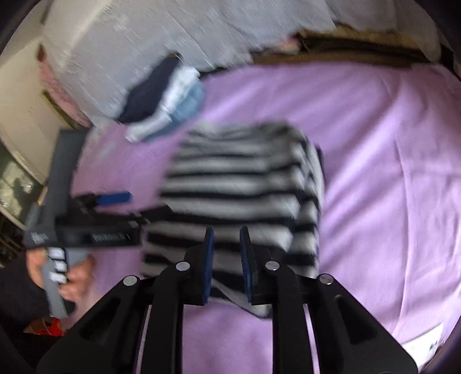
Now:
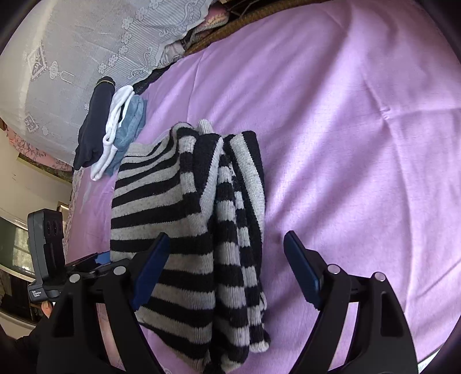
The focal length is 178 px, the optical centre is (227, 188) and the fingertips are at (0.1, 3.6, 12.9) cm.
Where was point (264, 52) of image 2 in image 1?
[331, 94]
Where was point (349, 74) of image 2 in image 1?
[386, 133]
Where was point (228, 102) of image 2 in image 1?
[298, 120]
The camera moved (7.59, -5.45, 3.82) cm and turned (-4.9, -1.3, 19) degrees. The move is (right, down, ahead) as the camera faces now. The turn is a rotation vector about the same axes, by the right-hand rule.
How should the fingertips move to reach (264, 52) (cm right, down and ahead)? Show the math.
In image 1: (331, 94)
Lens distortion: too large to triangulate
Depth by eye ≈ 19.3 cm
Right of the camera ≈ 5.2 cm
Down from the camera ≈ -19.3 cm
From the fingertips = (right, down, depth) - fingertips = (5.2, -19.3, 19.3) - (0.1, 3.6, 12.9) = (5.1, -22.9, 6.4) cm
Is that point where the fingertips would close? no
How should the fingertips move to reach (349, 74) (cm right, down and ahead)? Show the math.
In image 1: (386, 133)
Lens distortion: too large to triangulate
Depth by eye ≈ 11.8 cm
Right of the camera ≈ 12.3 cm
Down from the camera ≈ -11.5 cm
From the fingertips = (right, down, depth) - fingertips = (12.3, -11.5, 11.8) - (0.1, 3.6, 12.9) = (12.2, -15.1, -1.1) cm
Is that point where the fingertips would close? no
